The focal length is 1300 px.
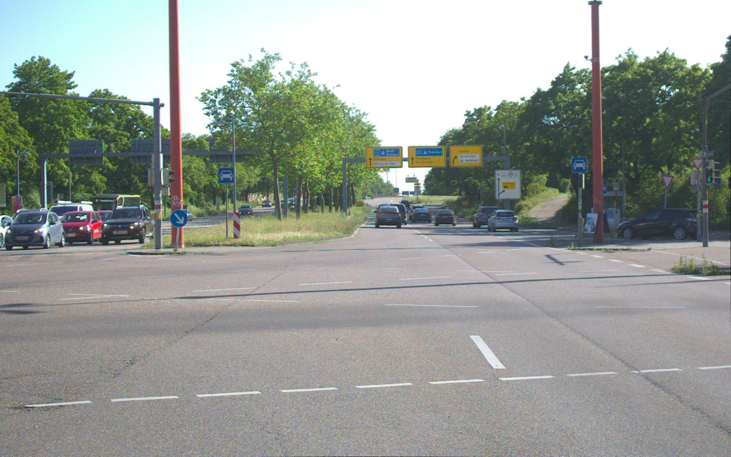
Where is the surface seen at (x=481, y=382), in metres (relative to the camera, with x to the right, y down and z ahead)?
(1.06, 1.41, 11.72)

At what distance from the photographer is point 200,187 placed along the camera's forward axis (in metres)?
43.9

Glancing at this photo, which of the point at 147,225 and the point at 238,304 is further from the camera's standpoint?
the point at 147,225

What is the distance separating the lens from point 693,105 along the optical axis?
2943 inches

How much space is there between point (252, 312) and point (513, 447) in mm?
10612

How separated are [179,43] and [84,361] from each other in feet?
118

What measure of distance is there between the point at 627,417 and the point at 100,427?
3.91 metres

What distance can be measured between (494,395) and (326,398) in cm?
141

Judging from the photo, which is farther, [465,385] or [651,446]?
[465,385]

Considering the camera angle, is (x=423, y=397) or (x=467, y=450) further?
(x=423, y=397)

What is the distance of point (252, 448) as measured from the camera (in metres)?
8.54

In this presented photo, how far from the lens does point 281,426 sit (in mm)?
9467

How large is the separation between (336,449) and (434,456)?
65 centimetres

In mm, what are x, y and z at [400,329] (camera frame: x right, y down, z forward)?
(469, 1328, 16452)

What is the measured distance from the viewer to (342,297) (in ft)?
72.4

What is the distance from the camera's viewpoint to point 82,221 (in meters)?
57.2

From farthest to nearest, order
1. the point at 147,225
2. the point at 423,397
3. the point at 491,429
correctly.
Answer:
the point at 147,225, the point at 423,397, the point at 491,429

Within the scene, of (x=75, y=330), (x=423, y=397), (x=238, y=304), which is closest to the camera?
(x=423, y=397)

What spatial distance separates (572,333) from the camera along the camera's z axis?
1603cm

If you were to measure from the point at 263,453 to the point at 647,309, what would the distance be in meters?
12.2

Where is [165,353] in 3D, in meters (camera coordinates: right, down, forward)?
(-2.09, 1.36, 13.73)

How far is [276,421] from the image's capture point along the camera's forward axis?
31.5 ft

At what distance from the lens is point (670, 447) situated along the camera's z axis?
8.53m
